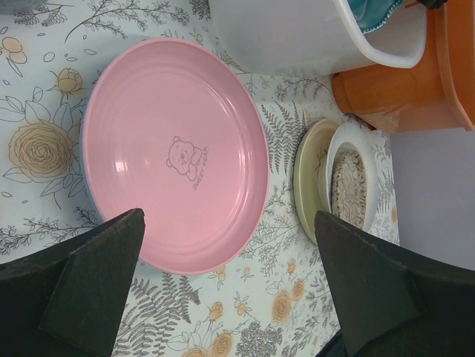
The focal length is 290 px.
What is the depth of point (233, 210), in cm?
30.3
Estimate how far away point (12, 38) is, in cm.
19.3
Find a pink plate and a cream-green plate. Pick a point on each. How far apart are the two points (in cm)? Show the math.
Pink plate: at (174, 141), depth ≈ 25.9 cm
Cream-green plate: at (312, 152), depth ≈ 43.5 cm
Gap across the image ≈ 17.3 cm
Depth gap = 43.5 - 25.9 = 17.6 cm
Straight-line distance = sqrt(gap across the image^2 + depth gap^2) = sqrt(17.3^2 + 17.6^2) = 24.7 cm
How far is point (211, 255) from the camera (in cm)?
26.6
